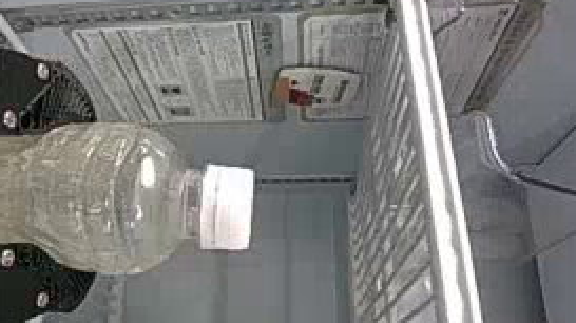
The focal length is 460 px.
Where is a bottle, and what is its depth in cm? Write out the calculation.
Pixel: (85, 191)
Endpoints: (56, 129), (56, 258)
Span in pixels = 258 - 129 = 129 px
Physical span ≈ 4.1 cm
Distance = focal length * physical span / span in pixels = 460 * 4.1 / 129 = 14.6 cm
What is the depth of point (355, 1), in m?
0.31
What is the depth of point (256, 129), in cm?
46.3
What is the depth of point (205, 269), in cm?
55.8
